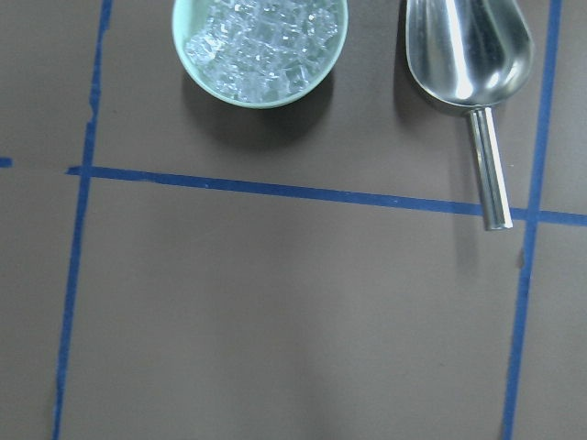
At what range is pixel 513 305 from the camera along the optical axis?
14.55 inches

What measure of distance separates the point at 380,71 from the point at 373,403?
0.967ft

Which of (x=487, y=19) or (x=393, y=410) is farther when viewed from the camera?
(x=393, y=410)

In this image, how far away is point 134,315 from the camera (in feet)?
1.269

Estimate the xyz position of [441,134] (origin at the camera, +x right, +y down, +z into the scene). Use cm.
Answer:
(13.0, -7.5, 37.4)

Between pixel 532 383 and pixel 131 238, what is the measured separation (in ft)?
1.240

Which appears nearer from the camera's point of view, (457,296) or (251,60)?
(251,60)

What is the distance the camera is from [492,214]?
31.7 cm

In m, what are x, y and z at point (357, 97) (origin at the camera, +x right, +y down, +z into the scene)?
(0.056, -0.108, 0.378)

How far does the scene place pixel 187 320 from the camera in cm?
38.4

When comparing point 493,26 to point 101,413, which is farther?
point 101,413

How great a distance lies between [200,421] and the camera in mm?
382

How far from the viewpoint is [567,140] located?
0.369 metres

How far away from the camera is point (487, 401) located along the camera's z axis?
0.370 m

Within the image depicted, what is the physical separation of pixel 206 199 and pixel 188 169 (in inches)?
1.27

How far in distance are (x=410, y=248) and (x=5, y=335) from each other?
0.380 m

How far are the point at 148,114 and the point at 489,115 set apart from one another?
0.291 meters

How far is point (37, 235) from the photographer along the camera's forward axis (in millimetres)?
392

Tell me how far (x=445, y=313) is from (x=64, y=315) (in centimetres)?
34.5

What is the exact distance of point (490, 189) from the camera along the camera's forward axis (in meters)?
0.319

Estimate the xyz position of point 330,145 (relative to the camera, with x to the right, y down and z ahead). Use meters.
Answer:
(0.032, -0.066, 0.379)
